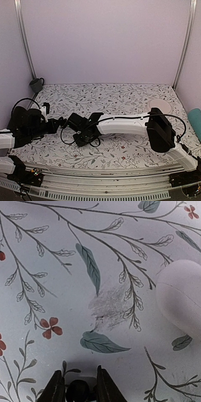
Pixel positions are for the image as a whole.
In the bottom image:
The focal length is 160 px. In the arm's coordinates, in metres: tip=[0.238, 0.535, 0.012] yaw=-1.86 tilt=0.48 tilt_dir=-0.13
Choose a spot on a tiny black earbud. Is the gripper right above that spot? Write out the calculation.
Tiny black earbud: at (78, 393)
Spot straight below the gripper: (80, 376)
Gap right in the image ≈ 0.000 m
Gap up in the image ≈ -0.009 m
Image right, in the arm's axes = (cos(yaw), sin(yaw)) = (cos(-1.86), sin(-1.86)) = (-0.285, -0.958)
Image up, in the arm's axes = (-sin(yaw), cos(yaw)) = (0.958, -0.285)
Move = gap right × image right + gap up × image up = 0.000 × (-0.285, -0.958) + (-0.009) × (0.958, -0.285) = (-0.009, 0.003) m
Goal = tip + move = (0.238, 0.535) + (-0.009, 0.003) = (0.229, 0.538) m
Length of the move = √((-0.009)² + 0.003²) = 0.009 m
Lined up (within 0.02 m)? 0.009 < 0.02, so yes
